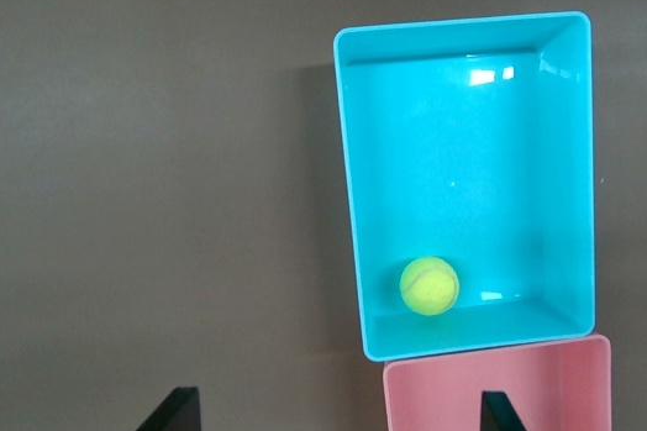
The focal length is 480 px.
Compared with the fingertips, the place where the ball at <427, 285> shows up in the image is higher.
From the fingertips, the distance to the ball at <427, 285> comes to 350mm.
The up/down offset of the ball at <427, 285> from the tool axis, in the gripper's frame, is 41mm down.
